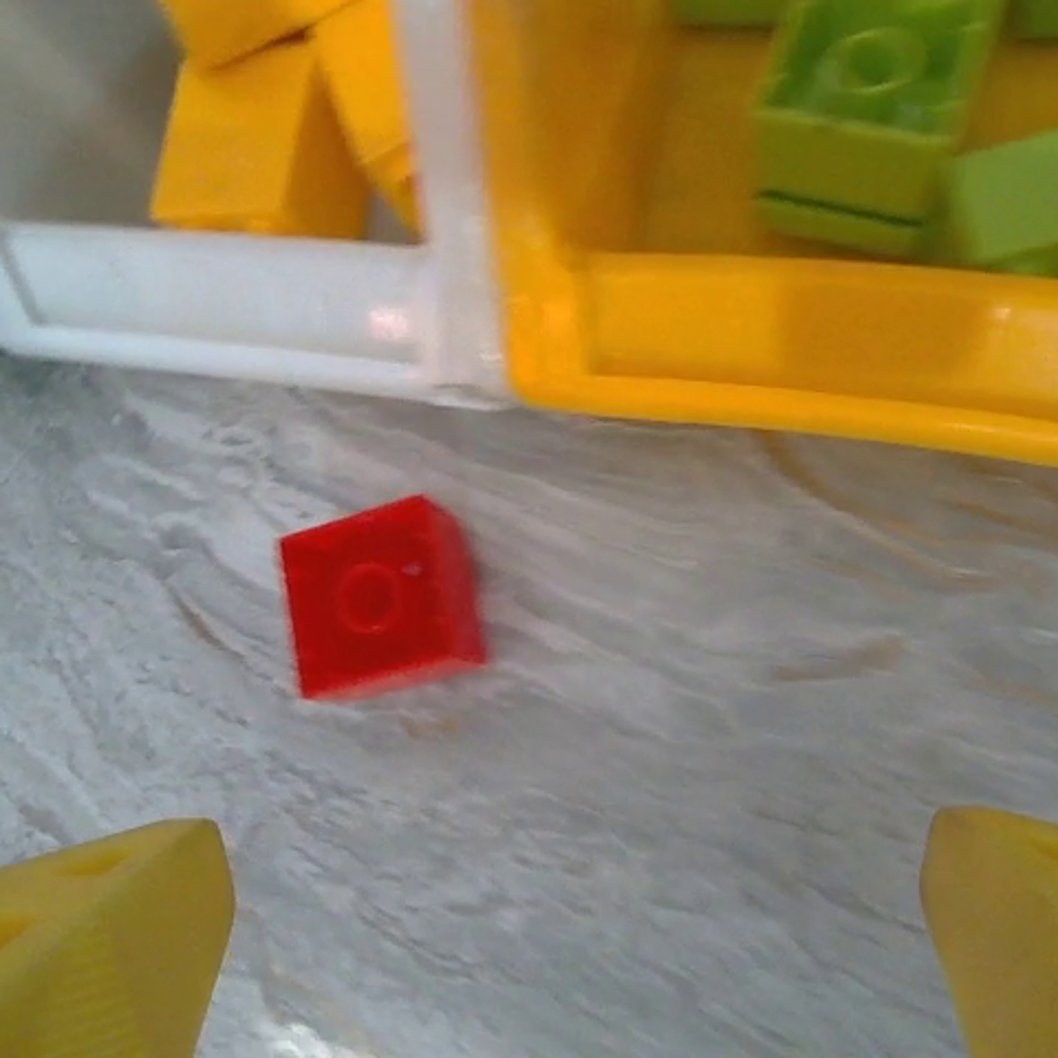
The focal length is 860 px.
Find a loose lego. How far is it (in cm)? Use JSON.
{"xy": [382, 598], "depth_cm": 15.9}
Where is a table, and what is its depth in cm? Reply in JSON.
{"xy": [785, 730], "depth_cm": 15.8}
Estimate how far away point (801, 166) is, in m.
0.149
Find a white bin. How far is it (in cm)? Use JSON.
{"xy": [192, 274], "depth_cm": 16.1}
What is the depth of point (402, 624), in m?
0.157
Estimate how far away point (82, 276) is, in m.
0.168
